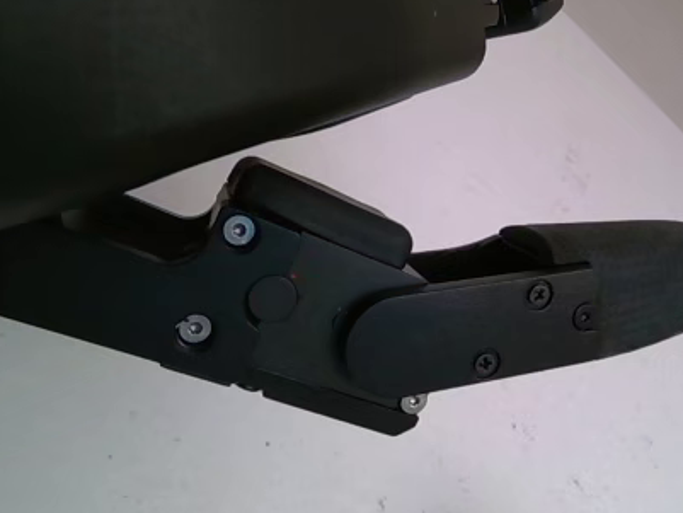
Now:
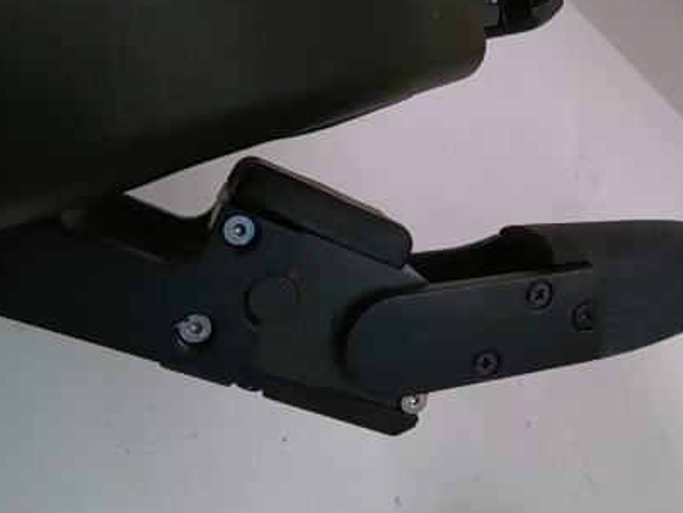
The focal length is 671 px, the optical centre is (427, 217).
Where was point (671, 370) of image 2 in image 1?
[660, 373]
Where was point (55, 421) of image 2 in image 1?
[43, 428]
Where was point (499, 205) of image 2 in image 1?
[485, 208]
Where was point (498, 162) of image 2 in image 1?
[487, 168]
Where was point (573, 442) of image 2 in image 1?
[559, 444]
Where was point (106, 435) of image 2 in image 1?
[94, 441]
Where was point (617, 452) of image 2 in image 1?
[604, 454]
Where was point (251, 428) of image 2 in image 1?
[237, 433]
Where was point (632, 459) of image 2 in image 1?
[619, 461]
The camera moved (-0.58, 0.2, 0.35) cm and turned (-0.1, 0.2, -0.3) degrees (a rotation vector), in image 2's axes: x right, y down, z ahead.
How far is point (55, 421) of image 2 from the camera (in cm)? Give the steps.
In image 1: (43, 428)
Lens distortion: small
With the camera's turn undone = (43, 428) rotated by (0.1, -0.2, 0.3) degrees = (39, 425)
Parallax in x = 39 - 55 = -16 px
Pixels from centre = 39 - 427 = -388 px
Depth = (focal length * move right - pixels from centre * move ahead) / parallax = (671 * (-0.58) - (-388) * 0.35) / (-16) = (-389.18 - (-135.8)) / (-16) = -253.38 / (-16) = 15.8 cm
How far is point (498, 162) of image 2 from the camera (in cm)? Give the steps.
In image 1: (487, 168)
Lens distortion: small
With the camera's turn undone = (487, 168) rotated by (0.1, -0.2, 0.3) degrees = (485, 167)
Parallax in x = 485 - 498 = -13 px
Pixels from centre = 485 - 427 = 58 px
Depth = (focal length * move right - pixels from centre * move ahead) / parallax = (671 * (-0.58) - 58 * 0.35) / (-13) = (-389.18 - 20.3) / (-13) = -409.48 / (-13) = 31.5 cm
